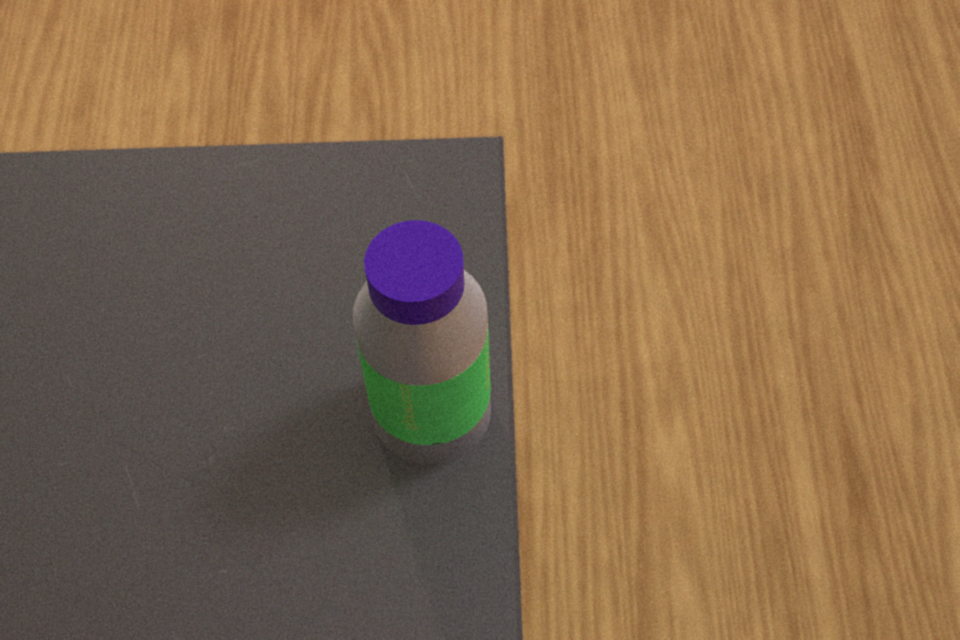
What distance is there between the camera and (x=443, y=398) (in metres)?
0.43

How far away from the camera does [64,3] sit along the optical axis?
1646mm

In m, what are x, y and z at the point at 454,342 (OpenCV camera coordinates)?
(-0.008, 0.007, 0.407)

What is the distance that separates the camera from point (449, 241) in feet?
1.31

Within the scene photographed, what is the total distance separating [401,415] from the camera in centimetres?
43.7

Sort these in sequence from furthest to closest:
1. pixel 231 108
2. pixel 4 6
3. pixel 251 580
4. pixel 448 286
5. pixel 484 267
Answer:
pixel 4 6 → pixel 231 108 → pixel 484 267 → pixel 251 580 → pixel 448 286

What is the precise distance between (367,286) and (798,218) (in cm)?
110.2

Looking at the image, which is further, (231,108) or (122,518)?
(231,108)

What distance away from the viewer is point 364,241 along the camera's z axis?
51.8cm

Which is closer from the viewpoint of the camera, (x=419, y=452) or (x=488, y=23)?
(x=419, y=452)

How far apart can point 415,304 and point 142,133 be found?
3.998ft

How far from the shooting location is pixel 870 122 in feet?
4.95

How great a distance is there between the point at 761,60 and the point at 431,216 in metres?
1.13

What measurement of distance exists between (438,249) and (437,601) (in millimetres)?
122

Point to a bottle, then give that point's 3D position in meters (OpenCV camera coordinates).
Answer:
(423, 344), at (-0.017, 0.008, 0.404)

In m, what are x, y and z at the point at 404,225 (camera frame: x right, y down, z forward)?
(-0.023, -0.029, 0.403)

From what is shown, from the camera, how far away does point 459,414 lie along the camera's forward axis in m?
0.44

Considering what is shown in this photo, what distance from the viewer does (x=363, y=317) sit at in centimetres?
41.1
